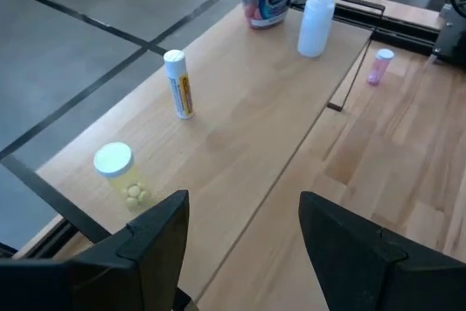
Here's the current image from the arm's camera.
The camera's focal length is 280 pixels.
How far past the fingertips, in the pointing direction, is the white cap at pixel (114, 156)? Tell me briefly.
Approx. 0.091 metres.
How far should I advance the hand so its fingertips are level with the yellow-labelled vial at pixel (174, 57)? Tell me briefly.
About 0.163 metres, forward only.
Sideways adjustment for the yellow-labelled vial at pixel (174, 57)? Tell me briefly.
Maybe 0.054 metres to the left.
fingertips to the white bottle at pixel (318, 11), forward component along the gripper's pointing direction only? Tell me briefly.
Roughly 0.240 metres ahead of the tips.
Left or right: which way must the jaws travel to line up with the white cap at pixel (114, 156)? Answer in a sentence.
For the white cap at pixel (114, 156), it's left.
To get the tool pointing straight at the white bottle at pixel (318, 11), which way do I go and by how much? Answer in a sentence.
Jog 0.091 metres to the right and 0.097 metres up.
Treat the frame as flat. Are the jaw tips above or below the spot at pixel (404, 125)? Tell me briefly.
In the frame, the jaw tips are below the spot at pixel (404, 125).
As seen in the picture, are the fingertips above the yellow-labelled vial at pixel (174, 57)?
No.
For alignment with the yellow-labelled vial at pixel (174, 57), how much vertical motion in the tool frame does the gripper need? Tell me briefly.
0.052 metres up relative to the gripper axis.
